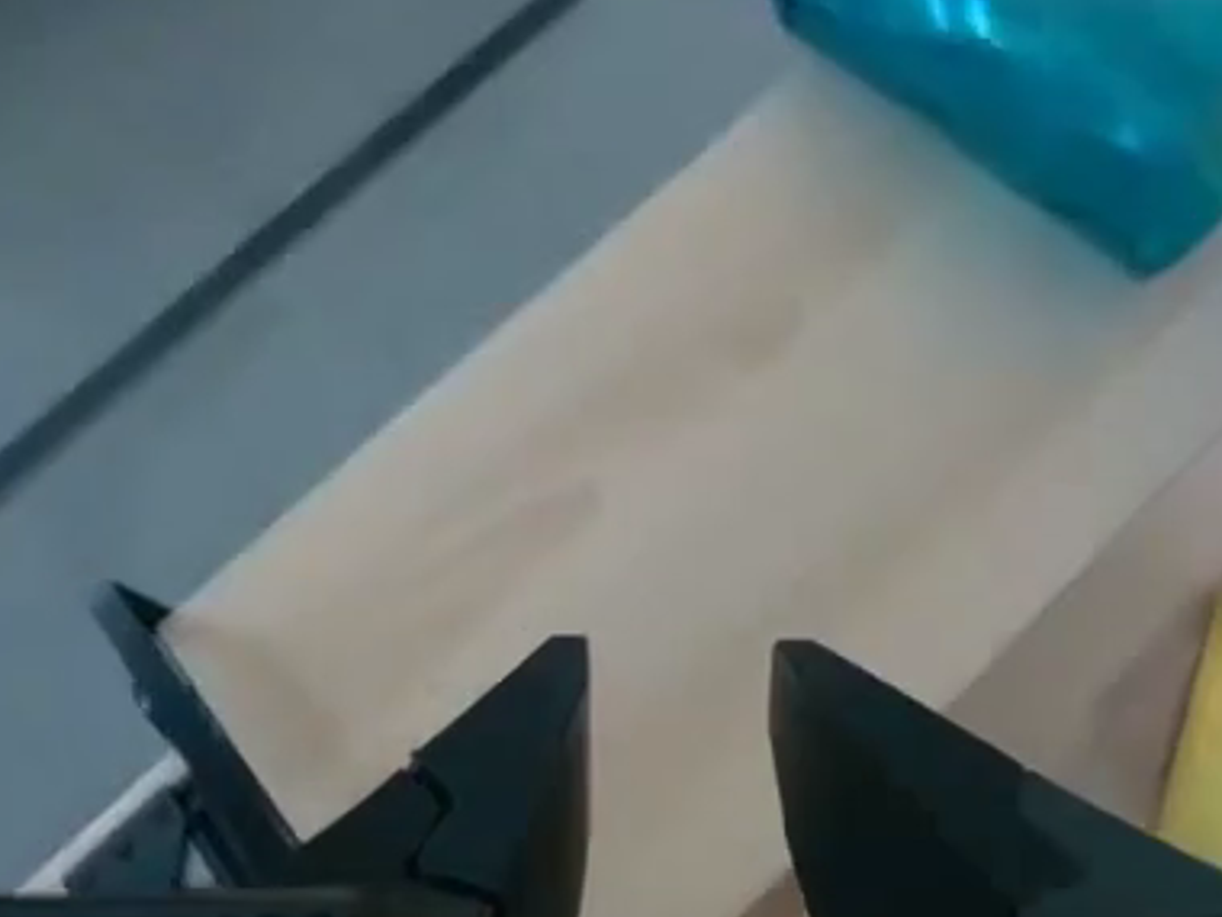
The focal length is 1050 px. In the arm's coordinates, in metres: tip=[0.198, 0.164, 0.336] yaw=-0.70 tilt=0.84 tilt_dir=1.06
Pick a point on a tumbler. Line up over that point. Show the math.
Tumbler: at (1046, 65)
Where the gripper would land: (774, 891)
Gap right in the picture ≈ 0.097 m
Gap up in the picture ≈ 0.210 m
Picture right, in the arm's axes = (cos(yaw), sin(yaw)) = (cos(-0.70), sin(-0.70)) = (0.765, -0.644)
Picture up, in the arm's axes = (-sin(yaw), cos(yaw)) = (0.644, 0.765)
Move = gap right × picture right + gap up × picture up = 0.097 × (0.765, -0.644) + 0.210 × (0.644, 0.765) = (0.209, 0.098) m
New position = tip + move = (0.198, 0.164) + (0.209, 0.098) = (0.407, 0.262) m
Distance to move = √(0.209² + 0.098²) = 0.231 m
Lined up before moving (within 0.02 m)? 0.231 ≥ 0.02, so no
